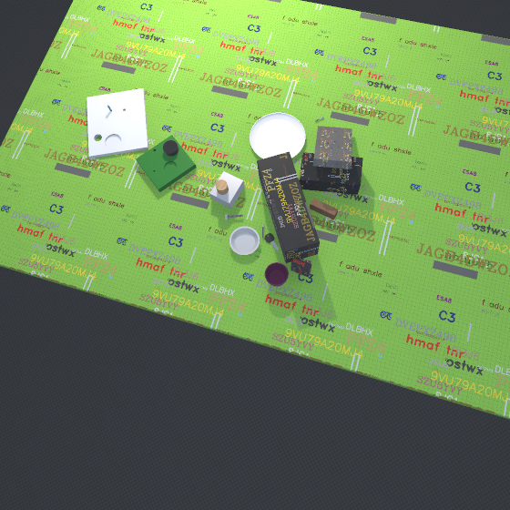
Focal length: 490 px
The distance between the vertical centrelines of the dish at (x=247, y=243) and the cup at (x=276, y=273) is 0.110 meters.
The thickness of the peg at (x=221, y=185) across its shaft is 0.026 meters.
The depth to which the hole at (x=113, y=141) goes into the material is 0.004 meters.
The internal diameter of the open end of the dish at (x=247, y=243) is 0.060 meters.
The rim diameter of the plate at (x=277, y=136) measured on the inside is 0.130 meters.
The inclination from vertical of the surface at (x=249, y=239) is 89°.
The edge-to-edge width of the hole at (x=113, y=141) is 0.041 meters.
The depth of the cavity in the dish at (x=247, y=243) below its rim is 0.009 meters.
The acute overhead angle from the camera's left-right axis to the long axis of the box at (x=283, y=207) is 75°.
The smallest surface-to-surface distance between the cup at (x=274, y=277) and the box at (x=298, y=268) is 0.010 meters.
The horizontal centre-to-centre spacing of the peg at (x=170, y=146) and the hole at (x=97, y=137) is 0.191 meters.
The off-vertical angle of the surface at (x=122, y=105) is 89°.
